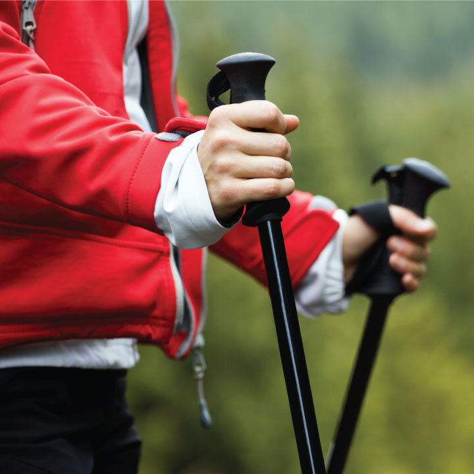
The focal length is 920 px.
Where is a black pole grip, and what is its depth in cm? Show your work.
Position in the image: (245, 91)
Edge pixels: (243, 52), (264, 221)
Size in the image = √((264 - 243)² + (221 - 52)²) = 170 px
True size ≈ 12.8 cm
Depth = focal length × true size / size in the image = 920 × 12.8 / 170 = 69.3 cm
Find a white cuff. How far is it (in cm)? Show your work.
Position in the image: (187, 200)
Edge pixels: (183, 141), (192, 247)
Size in the image = √((192 - 183)² + (247 - 141)²) = 106 px
True size ≈ 7.9 cm
Depth = focal length × true size / size in the image = 920 × 7.9 / 106 = 68.6 cm
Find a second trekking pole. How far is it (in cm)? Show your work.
Position in the image: (380, 284)
Edge pixels: (332, 471), (411, 158)
Size in the image = √((411 - 332)² + (471 - 158)²) = 323 px
True size ≈ 33.6 cm
Depth = focal length × true size / size in the image = 920 × 33.6 / 323 = 95.7 cm
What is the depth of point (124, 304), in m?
0.798
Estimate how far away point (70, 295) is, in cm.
77.1
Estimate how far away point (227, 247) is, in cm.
96.6
